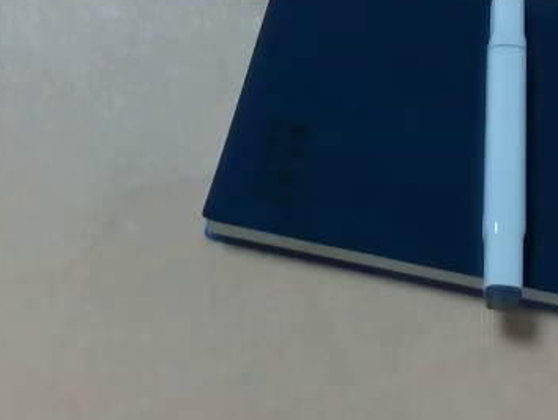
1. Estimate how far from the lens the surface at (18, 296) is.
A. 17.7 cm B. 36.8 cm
B
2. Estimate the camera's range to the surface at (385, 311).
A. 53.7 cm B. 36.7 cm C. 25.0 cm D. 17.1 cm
B
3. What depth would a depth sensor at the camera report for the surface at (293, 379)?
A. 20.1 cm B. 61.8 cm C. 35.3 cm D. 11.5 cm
C
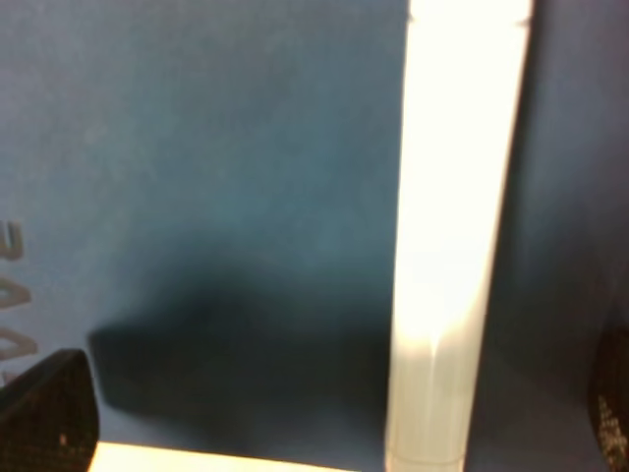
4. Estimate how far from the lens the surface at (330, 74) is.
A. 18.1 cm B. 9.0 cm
B
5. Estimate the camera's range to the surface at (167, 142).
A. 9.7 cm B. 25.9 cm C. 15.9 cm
A
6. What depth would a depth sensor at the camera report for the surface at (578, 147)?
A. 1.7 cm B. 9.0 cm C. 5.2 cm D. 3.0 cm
B
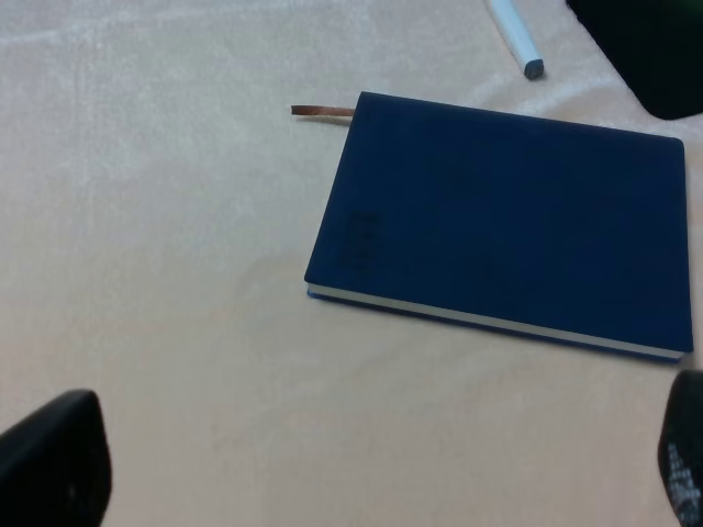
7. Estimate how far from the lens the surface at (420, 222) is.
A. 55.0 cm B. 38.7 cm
B
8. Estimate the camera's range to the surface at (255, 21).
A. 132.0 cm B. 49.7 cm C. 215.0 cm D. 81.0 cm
B
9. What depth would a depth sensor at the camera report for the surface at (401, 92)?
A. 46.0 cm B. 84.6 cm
A
